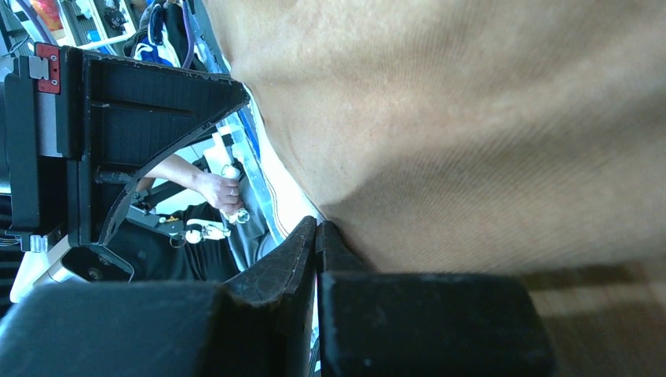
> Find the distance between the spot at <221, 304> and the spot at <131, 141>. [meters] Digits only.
0.174
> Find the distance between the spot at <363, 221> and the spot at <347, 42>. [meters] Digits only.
0.064
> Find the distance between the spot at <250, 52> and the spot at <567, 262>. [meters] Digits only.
0.151
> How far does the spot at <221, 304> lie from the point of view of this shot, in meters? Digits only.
0.038
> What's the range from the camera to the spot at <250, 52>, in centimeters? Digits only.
16.2
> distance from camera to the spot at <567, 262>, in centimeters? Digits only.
6.8
